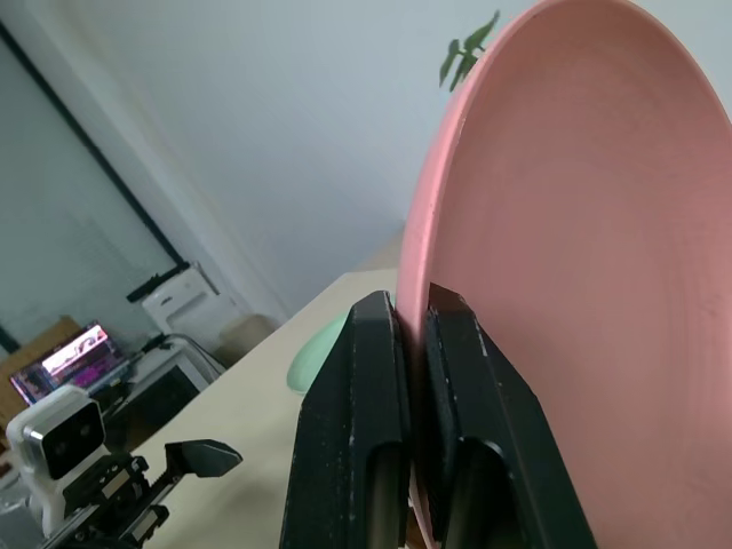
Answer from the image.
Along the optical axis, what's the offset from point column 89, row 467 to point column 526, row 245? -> -0.173 m
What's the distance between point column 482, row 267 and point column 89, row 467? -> 0.318 m
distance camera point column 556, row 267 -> 0.142 m
